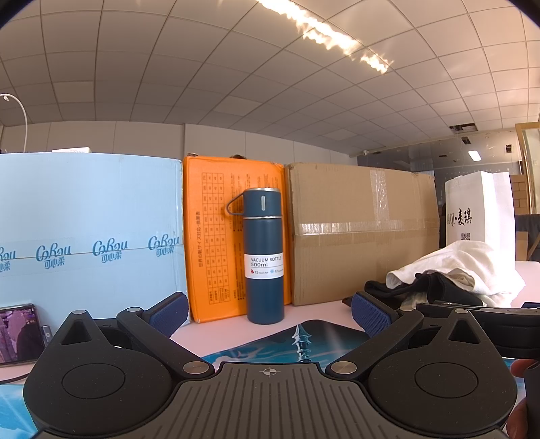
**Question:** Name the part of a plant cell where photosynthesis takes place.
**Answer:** The chloroplast

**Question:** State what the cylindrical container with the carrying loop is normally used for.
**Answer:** It is normally used to keep drinks hot or cold.

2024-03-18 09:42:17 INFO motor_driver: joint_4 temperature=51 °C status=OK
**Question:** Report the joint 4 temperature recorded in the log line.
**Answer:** 51 °C

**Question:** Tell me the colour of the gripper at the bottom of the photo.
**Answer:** The gripper is black.

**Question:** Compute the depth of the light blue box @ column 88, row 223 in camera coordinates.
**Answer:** Approx. 283 mm.

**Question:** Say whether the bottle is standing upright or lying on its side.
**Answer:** The bottle is standing upright.

